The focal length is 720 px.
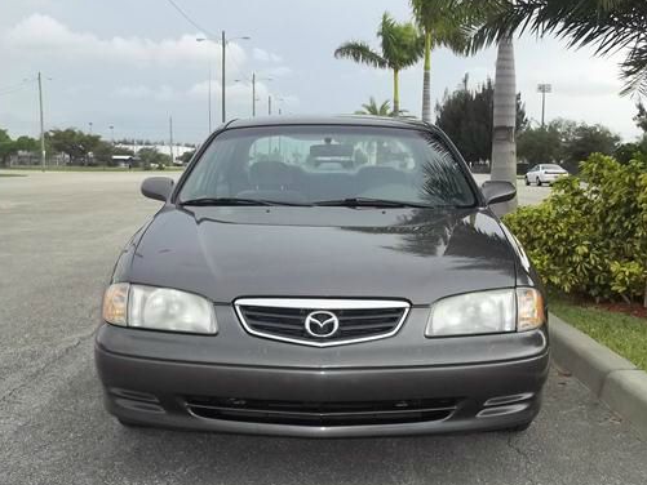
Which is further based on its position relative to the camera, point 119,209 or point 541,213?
point 119,209

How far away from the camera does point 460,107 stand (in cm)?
6529

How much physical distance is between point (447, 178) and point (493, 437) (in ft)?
4.87

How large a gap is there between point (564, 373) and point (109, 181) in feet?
113

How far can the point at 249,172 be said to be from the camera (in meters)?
4.10

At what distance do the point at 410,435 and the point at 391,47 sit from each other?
1236 inches

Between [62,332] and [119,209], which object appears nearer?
[62,332]

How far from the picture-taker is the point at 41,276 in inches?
300

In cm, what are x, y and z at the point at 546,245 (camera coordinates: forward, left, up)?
(568, -176, -3)

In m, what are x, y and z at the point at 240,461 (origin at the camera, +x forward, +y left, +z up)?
(3.07, 0.36, -0.94)

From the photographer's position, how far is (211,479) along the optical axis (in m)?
2.91

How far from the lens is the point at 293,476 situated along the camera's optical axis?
2.94 metres

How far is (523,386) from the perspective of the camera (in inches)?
106

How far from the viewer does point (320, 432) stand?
2605mm

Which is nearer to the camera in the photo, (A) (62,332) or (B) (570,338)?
(B) (570,338)

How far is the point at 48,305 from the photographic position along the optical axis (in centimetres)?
623

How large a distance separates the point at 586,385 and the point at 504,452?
41.7 inches

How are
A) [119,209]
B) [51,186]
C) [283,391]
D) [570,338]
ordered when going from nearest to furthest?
[283,391]
[570,338]
[119,209]
[51,186]

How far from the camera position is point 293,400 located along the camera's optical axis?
255cm

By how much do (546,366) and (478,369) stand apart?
1.17 ft

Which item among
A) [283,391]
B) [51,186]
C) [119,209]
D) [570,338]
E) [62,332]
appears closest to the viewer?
[283,391]

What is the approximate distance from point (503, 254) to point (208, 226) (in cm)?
132

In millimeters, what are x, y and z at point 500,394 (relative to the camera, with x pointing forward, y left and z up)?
(2667, -658, -564)
